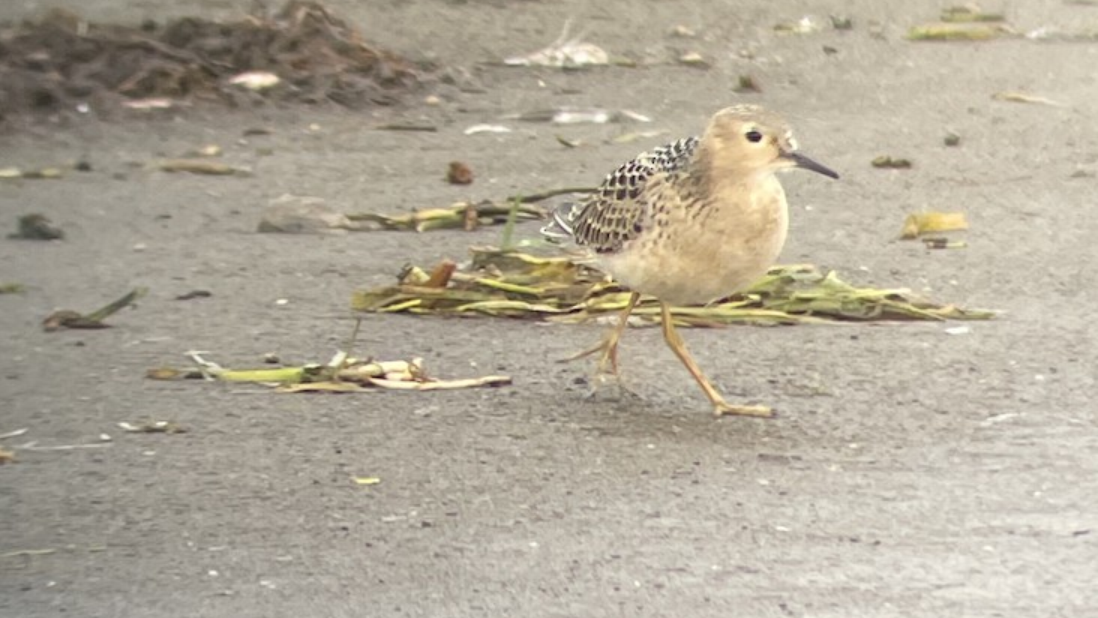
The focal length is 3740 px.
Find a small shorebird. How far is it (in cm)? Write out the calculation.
Position in the image: (690, 227)
Endpoints: (596, 378), (773, 114)
Apparent size = √((773 − 596)² + (378 − 114)²) = 318 px
Physical size ≈ 14.5 cm
Depth = focal length × physical size / apparent size = 3740 × 14.5 / 318 = 170.5 cm
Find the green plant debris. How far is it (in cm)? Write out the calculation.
Position in the image: (602, 293)
Endpoints: (359, 293), (990, 315)
Apparent size = √((990 − 359)² + (315 − 293)²) = 631 px
Physical size ≈ 32.4 cm
Depth = focal length × physical size / apparent size = 3740 × 32.4 / 631 = 192.0 cm
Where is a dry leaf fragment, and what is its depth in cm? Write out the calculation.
Position in the image: (326, 375)
Endpoints: (146, 372), (510, 380)
Apparent size = √((510 − 146)² + (380 − 372)²) = 364 px
Physical size ≈ 17.4 cm
Depth = focal length × physical size / apparent size = 3740 × 17.4 / 364 = 178.8 cm
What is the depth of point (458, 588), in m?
1.509
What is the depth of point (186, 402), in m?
1.747
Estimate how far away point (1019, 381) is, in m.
1.761
